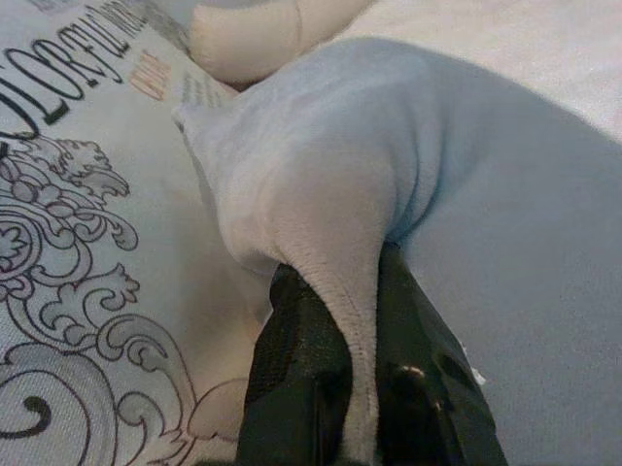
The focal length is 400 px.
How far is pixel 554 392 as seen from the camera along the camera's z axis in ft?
0.255

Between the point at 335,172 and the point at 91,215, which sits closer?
the point at 335,172

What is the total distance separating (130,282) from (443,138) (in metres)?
0.183

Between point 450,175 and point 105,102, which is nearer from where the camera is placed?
point 450,175

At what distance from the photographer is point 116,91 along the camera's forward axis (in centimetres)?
38.3

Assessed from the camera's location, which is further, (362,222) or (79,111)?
(79,111)

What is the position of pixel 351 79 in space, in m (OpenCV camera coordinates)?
(0.012, -0.048, 0.122)

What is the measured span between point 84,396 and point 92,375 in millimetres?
10

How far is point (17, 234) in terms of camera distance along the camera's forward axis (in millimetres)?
188

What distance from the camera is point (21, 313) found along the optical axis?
0.538ft

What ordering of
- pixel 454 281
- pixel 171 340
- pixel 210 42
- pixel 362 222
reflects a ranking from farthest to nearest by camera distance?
pixel 210 42
pixel 171 340
pixel 454 281
pixel 362 222

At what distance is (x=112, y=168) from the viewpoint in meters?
0.283

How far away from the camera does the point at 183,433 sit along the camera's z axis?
0.175m

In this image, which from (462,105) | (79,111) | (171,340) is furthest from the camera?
(79,111)

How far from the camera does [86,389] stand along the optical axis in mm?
160

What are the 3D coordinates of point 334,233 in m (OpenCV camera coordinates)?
(0.004, 0.000, 0.070)

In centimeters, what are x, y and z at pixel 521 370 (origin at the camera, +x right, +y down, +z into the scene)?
(4.2, 2.8, 8.1)

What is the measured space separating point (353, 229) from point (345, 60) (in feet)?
0.298

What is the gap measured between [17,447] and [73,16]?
0.484 meters

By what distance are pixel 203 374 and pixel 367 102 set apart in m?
0.168

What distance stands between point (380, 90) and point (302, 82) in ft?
0.151

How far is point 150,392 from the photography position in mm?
179

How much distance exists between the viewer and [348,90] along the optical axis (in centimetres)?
11.3
